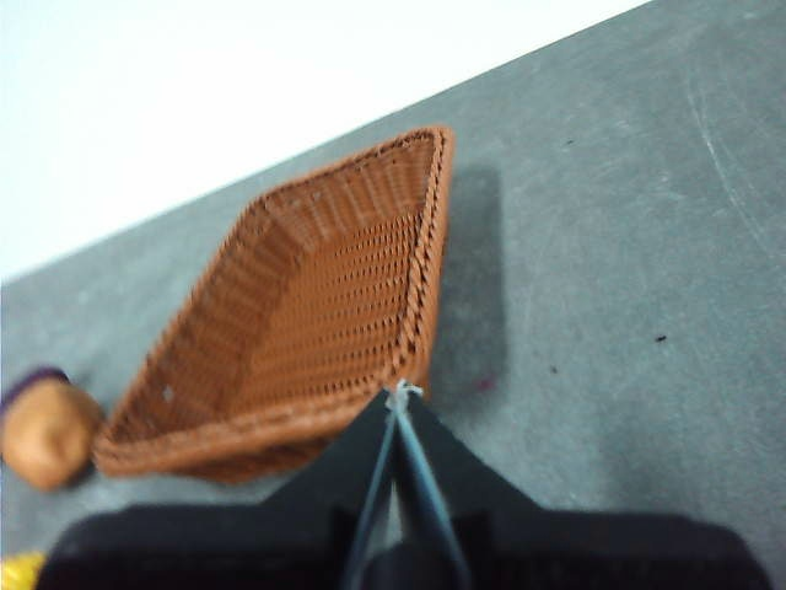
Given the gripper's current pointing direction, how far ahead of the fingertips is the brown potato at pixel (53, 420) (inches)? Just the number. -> 8.0
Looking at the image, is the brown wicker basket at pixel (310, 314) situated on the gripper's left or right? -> left
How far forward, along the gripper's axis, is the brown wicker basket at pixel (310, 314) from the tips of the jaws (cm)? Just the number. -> 25.0
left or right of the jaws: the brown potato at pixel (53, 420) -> left
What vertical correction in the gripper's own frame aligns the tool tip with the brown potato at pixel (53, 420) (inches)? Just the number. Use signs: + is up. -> -5.6
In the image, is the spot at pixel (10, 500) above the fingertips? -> no
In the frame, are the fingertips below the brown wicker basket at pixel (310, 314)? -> yes
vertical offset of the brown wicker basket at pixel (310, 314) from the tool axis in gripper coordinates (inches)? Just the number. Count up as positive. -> -3.4
